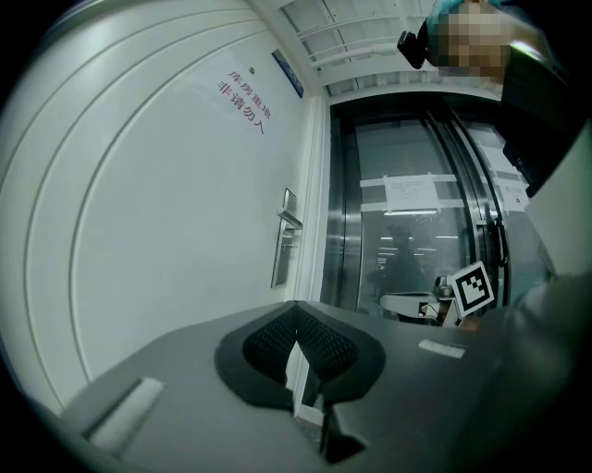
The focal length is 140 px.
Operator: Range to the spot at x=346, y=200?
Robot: Around 89.8 centimeters.
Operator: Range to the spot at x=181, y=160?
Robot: Around 18.7 centimeters.
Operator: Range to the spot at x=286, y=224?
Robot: Around 45.8 centimeters.
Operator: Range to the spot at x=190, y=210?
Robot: Around 21.1 centimeters.
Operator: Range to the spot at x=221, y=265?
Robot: Around 26.8 centimeters.
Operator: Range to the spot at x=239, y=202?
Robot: Around 30.7 centimeters.
